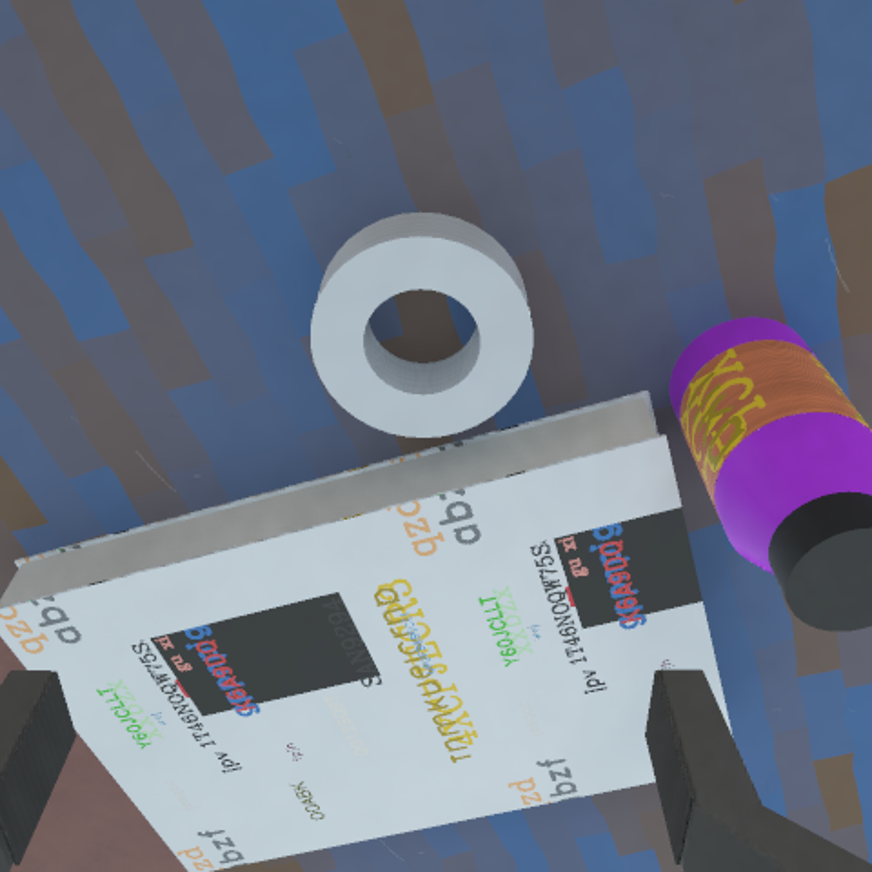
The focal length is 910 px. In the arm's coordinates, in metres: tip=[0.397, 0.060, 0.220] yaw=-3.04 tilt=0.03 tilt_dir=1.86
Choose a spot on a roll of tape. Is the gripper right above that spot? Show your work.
Roll of tape: pixel (411, 384)
Spot straight below the gripper: (395, 318)
Error right in the image ≈ 0.006 m
Error up in the image ≈ -0.015 m
Image right, in the arm's axes = (cos(yaw), sin(yaw)) = (cos(-3.04), sin(-3.04)) = (-0.995, -0.101)
Image up, in the arm's axes = (-sin(yaw), cos(yaw)) = (0.101, -0.995)
Move = error right × image right + error up × image up = 0.006 × (-0.995, -0.101) + (-0.015) × (0.101, -0.995) = (-0.007, 0.014) m
New position = tip + move = (0.397, 0.060) + (-0.007, 0.014) = (0.390, 0.074) m
Length of the move = √((-0.007)² + 0.014²) = 0.016 m
Lined up (within 0.02 m)? 0.016 < 0.02, so yes
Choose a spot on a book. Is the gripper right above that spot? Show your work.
Book: pixel (380, 640)
Spot straight below the gripper: (395, 318)
Error right in the image ≈ -0.006 m
Error up in the image ≈ -0.103 m
Image right, in the arm's axes = (cos(yaw), sin(yaw)) = (cos(-3.04), sin(-3.04)) = (-0.995, -0.101)
Image up, in the arm's axes = (-sin(yaw), cos(yaw)) = (0.101, -0.995)
Move = error right × image right + error up × image up = -0.006 × (-0.995, -0.101) + (-0.103) × (0.101, -0.995) = (-0.004, 0.103) m
New position = tip + move = (0.397, 0.060) + (-0.004, 0.103) = (0.393, 0.163) m
Length of the move = √((-0.004)² + 0.103²) = 0.103 m
Lined up (within 0.02 m)? 0.103 ≥ 0.02, so no
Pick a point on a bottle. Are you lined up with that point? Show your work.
Bottle: pixel (796, 475)
Spot straight below the gripper: (395, 318)
Error right in the image ≈ 0.095 m
Error up in the image ≈ -0.007 m
Image right, in the arm's axes = (cos(yaw), sin(yaw)) = (cos(-3.04), sin(-3.04)) = (-0.995, -0.101)
Image up, in the arm's axes = (-sin(yaw), cos(yaw)) = (0.101, -0.995)
Move = error right × image right + error up × image up = 0.095 × (-0.995, -0.101) + (-0.007) × (0.101, -0.995) = (-0.095, -0.003) m
New position = tip + move = (0.397, 0.060) + (-0.095, -0.003) = (0.302, 0.057) m
Length of the move = √((-0.095)² + (-0.003)²) = 0.095 m
Lined up (within 0.02 m)? 0.095 ≥ 0.02, so no
